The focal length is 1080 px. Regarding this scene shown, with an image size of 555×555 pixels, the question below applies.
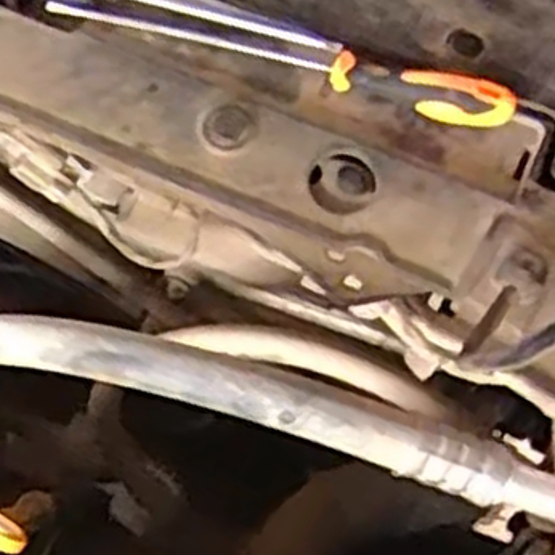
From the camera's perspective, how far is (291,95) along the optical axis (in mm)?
533

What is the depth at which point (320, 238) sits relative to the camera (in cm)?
50.0

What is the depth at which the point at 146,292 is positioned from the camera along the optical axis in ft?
2.069

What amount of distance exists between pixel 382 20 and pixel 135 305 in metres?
0.218

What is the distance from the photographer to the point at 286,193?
50.5 centimetres

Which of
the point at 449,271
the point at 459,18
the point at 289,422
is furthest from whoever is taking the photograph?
the point at 459,18

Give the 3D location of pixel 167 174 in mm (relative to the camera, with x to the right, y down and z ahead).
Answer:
(-52, -49, 510)

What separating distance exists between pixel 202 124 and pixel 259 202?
0.048 meters

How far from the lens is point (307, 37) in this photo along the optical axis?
52.6 centimetres

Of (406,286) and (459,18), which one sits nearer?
(406,286)

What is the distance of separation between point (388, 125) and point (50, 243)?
20.6 cm

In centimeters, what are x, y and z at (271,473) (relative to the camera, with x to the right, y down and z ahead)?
(-0.4, 13.1, 72.4)

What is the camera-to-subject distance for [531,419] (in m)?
0.703

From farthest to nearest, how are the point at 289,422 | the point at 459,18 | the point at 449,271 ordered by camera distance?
the point at 459,18 > the point at 449,271 > the point at 289,422

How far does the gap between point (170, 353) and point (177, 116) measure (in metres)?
0.124

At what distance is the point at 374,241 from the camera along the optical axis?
1.626 feet

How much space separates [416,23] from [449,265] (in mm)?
129

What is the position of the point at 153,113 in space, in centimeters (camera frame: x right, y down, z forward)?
(-6.0, -7.9, 51.6)

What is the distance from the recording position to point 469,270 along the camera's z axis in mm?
497

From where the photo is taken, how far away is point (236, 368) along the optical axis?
45.3cm

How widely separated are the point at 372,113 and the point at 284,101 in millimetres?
43

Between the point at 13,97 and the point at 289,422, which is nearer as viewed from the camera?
the point at 289,422

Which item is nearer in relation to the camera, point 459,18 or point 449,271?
point 449,271
